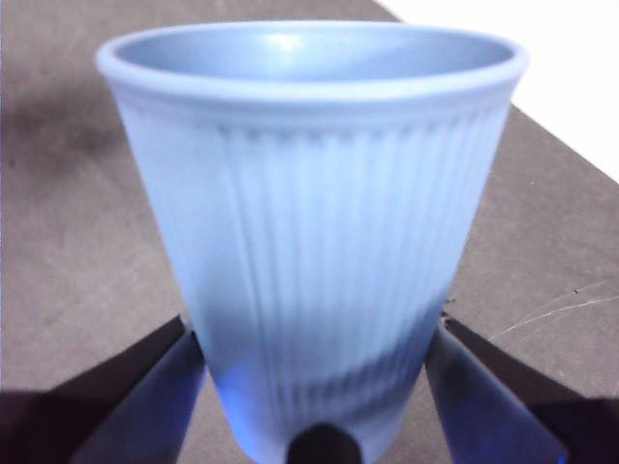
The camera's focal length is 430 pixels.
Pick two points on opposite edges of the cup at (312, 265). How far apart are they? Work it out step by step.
Actual size ≈ 9.3 cm
Opposite edges: (312, 21), (312, 423)
Apparent size = 423 - 21 = 402 px
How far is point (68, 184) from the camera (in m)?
0.398
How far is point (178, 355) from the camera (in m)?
0.097
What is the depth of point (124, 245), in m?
0.388
